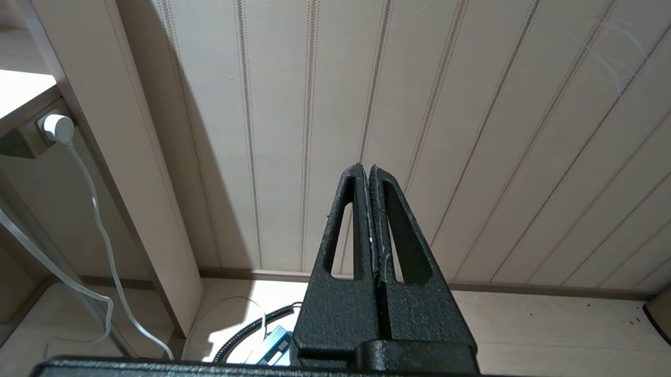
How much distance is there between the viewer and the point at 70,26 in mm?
430

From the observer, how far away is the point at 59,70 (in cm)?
41.8

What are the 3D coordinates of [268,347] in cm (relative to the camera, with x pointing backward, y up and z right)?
(-84.9, -40.0, -17.5)

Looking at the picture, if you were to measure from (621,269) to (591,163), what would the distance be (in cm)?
45.8

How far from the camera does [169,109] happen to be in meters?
0.684

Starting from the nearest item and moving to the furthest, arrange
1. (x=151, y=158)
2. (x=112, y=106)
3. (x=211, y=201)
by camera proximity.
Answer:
(x=112, y=106) < (x=151, y=158) < (x=211, y=201)

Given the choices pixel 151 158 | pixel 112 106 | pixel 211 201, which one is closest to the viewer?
pixel 112 106

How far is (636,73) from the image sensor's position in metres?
0.591

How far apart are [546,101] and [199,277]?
98.6 centimetres

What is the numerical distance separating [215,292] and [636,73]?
112.8 centimetres

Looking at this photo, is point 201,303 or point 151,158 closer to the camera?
point 151,158

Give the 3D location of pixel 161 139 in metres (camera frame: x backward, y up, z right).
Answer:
(-0.730, 0.109, -0.383)

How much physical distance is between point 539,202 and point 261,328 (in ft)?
2.639

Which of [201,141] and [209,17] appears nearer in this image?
[209,17]

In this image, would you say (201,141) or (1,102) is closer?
(1,102)

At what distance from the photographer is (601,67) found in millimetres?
589

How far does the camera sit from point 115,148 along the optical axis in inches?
21.29

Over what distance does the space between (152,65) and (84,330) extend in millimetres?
748

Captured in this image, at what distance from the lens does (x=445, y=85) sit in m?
0.631

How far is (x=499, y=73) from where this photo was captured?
609mm

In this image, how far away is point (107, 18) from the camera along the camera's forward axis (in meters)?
0.508

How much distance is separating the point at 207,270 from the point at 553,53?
41.13 inches

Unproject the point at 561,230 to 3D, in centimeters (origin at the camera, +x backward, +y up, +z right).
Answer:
(-86.8, -10.5, 58.0)
